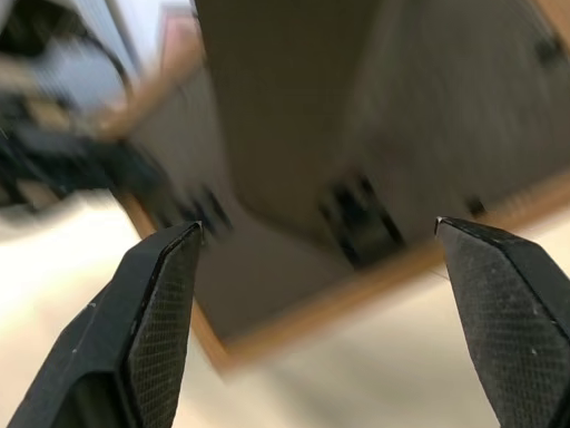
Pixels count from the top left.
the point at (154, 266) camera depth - 7 cm
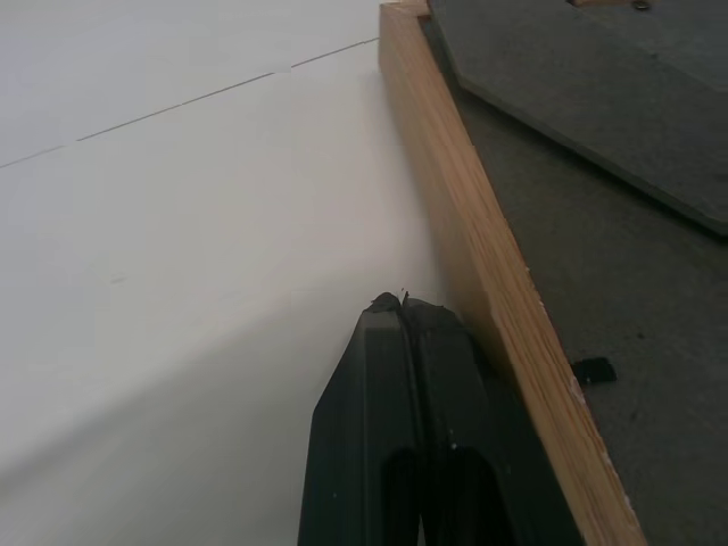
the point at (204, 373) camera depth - 10 cm
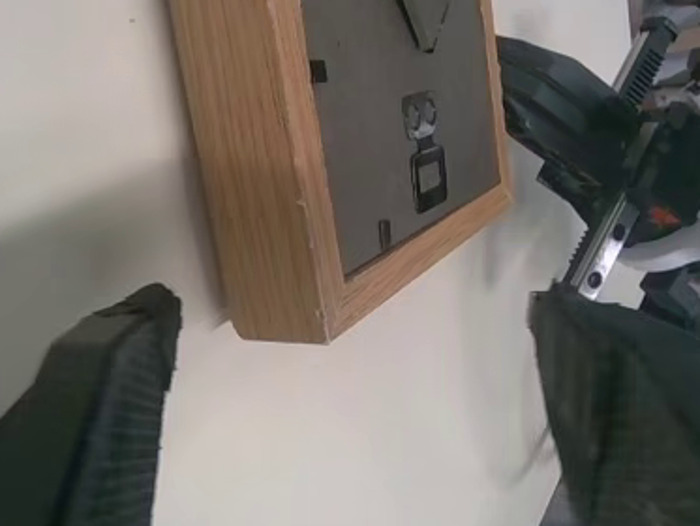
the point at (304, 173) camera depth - 13 cm
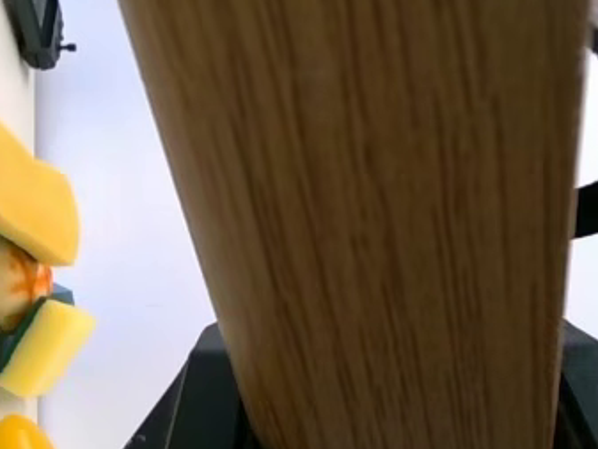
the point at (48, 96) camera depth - 71 cm
